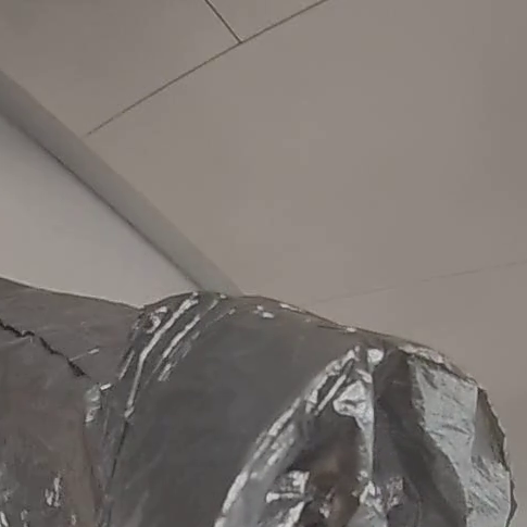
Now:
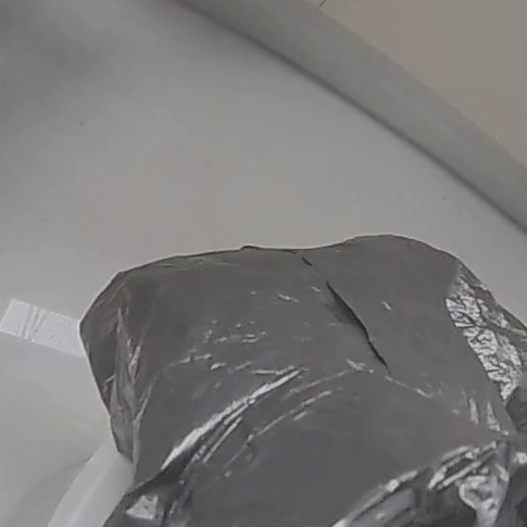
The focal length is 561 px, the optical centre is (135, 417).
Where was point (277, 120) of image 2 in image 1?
[37, 215]
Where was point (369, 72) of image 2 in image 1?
[126, 188]
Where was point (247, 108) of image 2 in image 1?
[13, 201]
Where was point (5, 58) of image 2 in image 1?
out of view
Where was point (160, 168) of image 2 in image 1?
out of view
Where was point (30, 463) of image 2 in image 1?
out of view
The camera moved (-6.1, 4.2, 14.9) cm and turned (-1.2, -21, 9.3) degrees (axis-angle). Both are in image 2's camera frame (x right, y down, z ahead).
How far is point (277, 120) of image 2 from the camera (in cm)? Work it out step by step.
Same point in image 1: (37, 215)
Lens distortion: too large to triangulate
Estimated depth ≈ 53.3 cm
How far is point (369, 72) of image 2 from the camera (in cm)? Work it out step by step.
Same point in image 1: (126, 188)
Lens distortion: too large to triangulate
Estimated depth ≈ 53.0 cm
